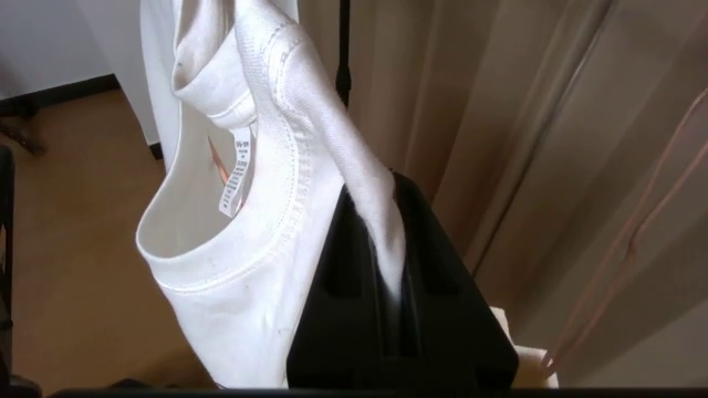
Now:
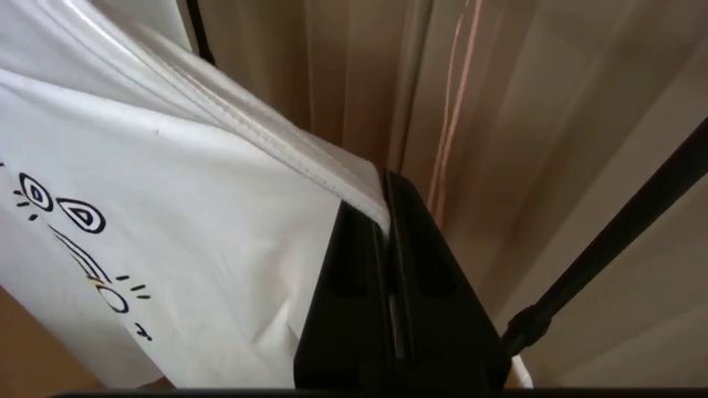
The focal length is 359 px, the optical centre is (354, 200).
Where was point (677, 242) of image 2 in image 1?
out of view
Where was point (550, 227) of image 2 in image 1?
[683, 302]
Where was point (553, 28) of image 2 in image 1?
out of view
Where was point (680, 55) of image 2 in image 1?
out of view
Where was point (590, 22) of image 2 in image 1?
out of view
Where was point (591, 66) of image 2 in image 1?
out of view
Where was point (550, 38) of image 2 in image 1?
out of view
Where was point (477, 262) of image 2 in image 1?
[573, 316]
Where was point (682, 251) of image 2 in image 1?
out of view
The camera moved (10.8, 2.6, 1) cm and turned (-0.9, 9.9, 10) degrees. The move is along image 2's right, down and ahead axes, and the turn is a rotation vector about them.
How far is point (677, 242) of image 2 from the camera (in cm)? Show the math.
Same point in image 1: out of view, so can't triangulate
Depth by eye ≈ 62.1 cm
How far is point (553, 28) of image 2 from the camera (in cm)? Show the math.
Same point in image 1: out of view, so can't triangulate
Depth by eye ≈ 58.6 cm
